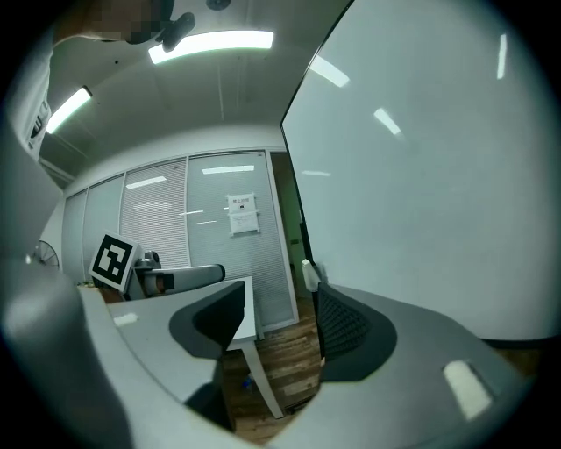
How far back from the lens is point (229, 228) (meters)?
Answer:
About 1.44 meters
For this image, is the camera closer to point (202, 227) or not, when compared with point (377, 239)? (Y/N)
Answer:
N
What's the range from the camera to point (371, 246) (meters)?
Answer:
About 0.28 meters
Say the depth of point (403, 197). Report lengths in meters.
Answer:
About 0.20 meters
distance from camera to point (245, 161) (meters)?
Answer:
About 1.62 meters
